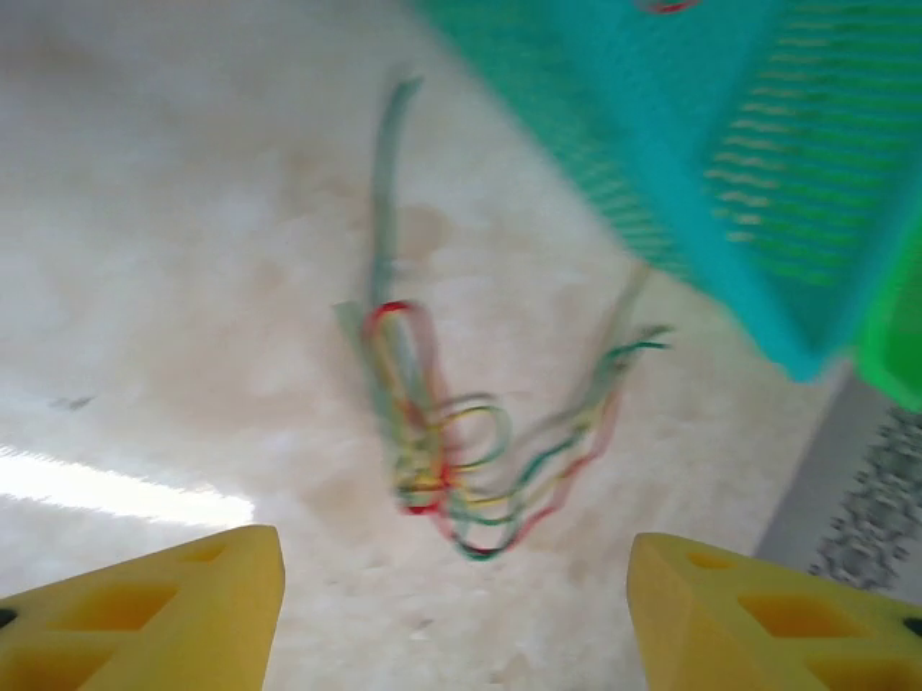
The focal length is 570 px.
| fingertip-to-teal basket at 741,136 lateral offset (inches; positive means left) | -6.1 |
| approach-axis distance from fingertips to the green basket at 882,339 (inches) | 8.8 |
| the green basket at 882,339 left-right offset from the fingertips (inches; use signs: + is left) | -9.6 |
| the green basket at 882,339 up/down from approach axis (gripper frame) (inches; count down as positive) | 2.5 |
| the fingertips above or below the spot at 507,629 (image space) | above |
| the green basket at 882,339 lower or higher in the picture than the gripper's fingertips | higher |
